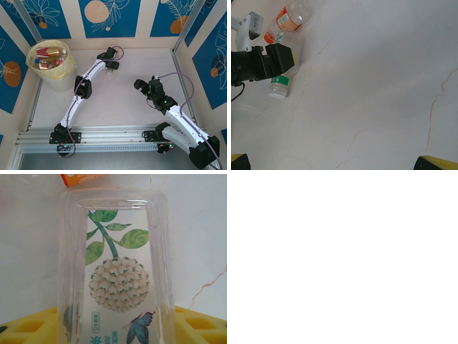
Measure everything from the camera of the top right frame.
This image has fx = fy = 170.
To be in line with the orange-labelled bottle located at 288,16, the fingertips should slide 4.3 in to the left.
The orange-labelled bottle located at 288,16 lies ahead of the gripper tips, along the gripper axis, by 15.8 in.
